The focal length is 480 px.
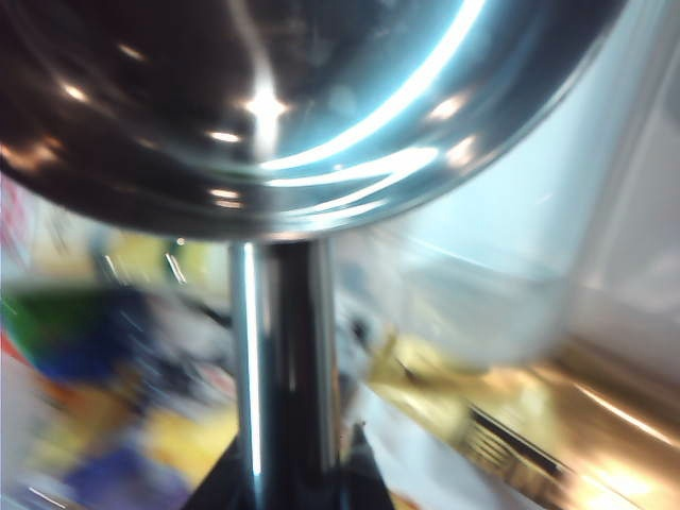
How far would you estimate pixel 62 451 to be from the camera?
12.44 inches

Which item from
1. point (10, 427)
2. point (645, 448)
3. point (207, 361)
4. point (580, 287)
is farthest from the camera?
point (10, 427)

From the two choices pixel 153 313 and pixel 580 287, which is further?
pixel 153 313

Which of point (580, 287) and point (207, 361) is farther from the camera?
point (207, 361)

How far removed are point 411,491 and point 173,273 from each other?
13.2cm

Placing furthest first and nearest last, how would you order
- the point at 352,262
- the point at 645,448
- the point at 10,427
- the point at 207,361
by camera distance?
the point at 10,427, the point at 207,361, the point at 352,262, the point at 645,448

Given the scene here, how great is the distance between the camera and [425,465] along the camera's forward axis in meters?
0.188

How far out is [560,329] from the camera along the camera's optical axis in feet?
0.602

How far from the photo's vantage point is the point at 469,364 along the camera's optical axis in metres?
0.183

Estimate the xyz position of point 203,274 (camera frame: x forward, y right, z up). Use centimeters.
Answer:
(20.6, -6.2, -0.7)

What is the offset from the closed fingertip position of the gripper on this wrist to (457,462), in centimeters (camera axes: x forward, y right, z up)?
(7.1, 5.3, -3.5)

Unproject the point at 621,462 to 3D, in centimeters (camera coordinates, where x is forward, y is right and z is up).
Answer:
(16.0, 9.1, -6.8)

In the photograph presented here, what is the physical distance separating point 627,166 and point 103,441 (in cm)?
33.9

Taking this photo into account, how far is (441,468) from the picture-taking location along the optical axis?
18.6 centimetres

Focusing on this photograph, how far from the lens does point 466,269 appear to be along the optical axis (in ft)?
0.619

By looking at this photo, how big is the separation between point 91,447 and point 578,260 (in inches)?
12.42

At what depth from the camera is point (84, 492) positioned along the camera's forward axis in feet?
0.967

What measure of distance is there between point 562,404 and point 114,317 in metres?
0.259

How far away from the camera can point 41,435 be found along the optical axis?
0.325 meters

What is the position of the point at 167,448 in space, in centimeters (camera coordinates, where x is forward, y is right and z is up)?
(29.5, -11.0, -11.7)

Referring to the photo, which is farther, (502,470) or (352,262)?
(352,262)

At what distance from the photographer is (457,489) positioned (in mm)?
183

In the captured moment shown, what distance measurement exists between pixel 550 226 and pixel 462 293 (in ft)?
0.133

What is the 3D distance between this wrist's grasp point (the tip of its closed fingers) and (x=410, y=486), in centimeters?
9.5

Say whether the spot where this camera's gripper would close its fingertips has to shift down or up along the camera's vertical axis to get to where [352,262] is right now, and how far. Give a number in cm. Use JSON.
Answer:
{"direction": "up", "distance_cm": 4.1}

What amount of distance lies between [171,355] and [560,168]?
0.240 meters

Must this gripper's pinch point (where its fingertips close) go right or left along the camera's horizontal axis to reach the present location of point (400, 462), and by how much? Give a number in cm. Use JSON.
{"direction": "right", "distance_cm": 3.2}
